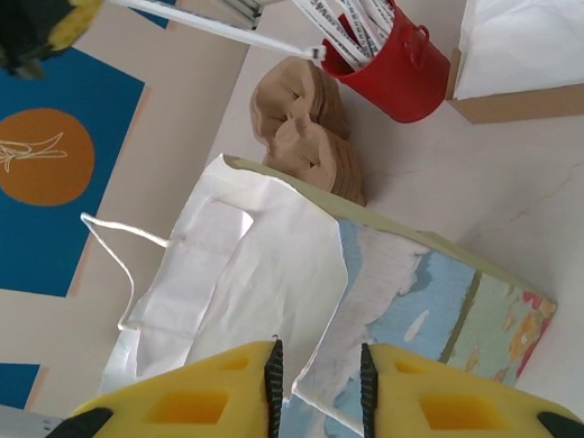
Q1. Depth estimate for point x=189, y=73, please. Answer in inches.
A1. 34.3 inches

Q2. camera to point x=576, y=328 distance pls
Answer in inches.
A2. 12.9 inches

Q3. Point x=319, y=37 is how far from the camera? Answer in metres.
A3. 0.680 metres

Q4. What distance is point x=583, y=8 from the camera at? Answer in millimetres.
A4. 343 millimetres

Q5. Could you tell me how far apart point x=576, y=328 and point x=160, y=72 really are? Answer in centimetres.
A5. 77.9 centimetres

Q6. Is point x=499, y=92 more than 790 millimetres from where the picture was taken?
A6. no

